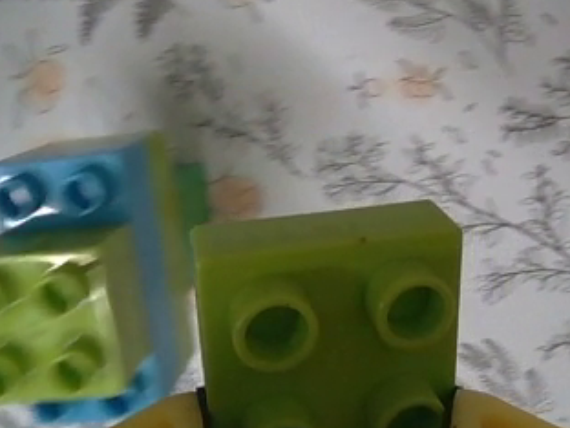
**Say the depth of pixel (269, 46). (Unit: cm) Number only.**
22.2

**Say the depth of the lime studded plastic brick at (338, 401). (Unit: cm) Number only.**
9.0

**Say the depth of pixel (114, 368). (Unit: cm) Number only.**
14.8

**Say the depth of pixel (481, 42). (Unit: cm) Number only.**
21.5

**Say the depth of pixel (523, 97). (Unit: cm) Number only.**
21.7

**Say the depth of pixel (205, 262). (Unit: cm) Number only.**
8.3

